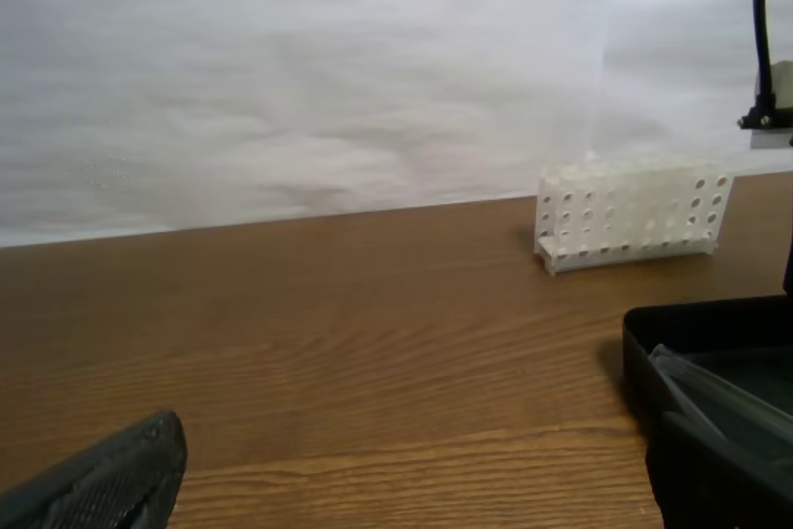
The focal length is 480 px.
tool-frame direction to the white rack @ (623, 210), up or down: Down.
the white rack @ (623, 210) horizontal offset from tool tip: 19 cm right.
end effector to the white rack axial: 36 cm.
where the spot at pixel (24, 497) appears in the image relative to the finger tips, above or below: Below.
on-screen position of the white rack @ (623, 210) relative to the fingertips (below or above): Above.
